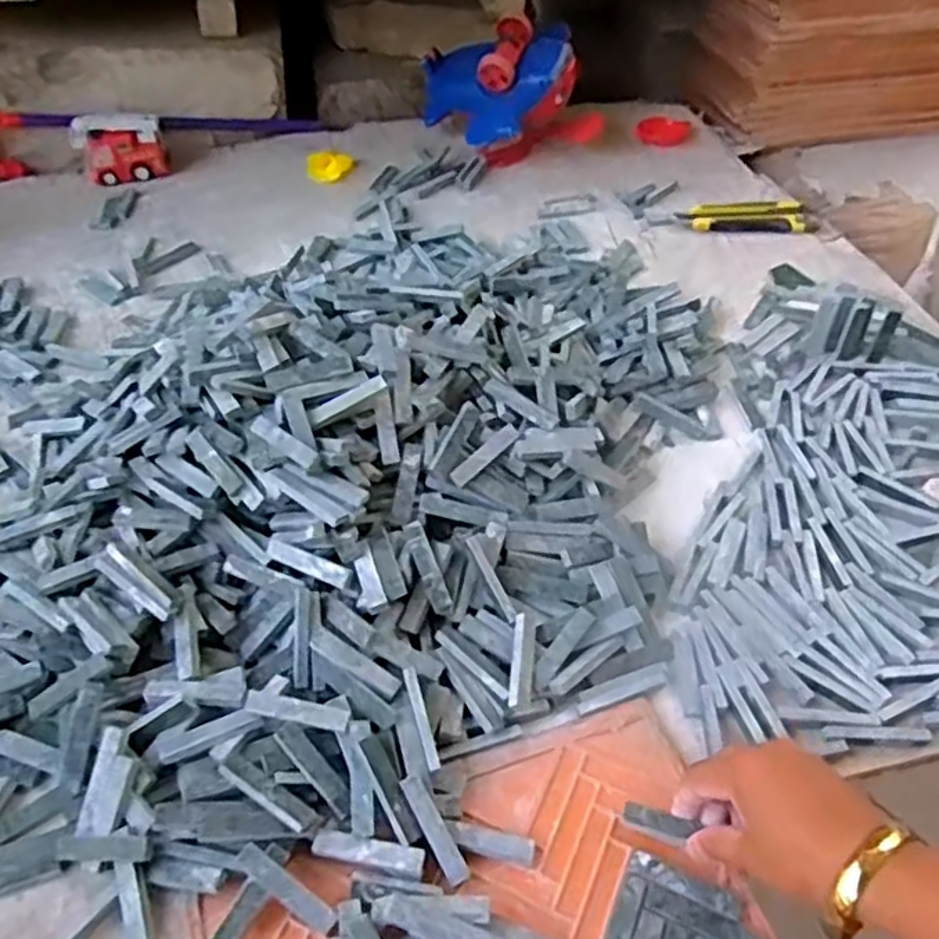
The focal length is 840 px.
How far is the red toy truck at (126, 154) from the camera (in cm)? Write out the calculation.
Edges: (74, 148), (167, 148)
Physical size ≈ 10.9 cm
Size in the image = 167 - 74 = 93 px
Depth = focal length × physical size / size in the image = 840 × 10.9 / 93 = 98.5 cm
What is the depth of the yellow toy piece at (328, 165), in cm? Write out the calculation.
Edges: (306, 165), (355, 165)
Physical size ≈ 6.0 cm
Size in the image = 355 - 306 = 49 px
Depth = focal length × physical size / size in the image = 840 × 6.0 / 49 = 102.9 cm
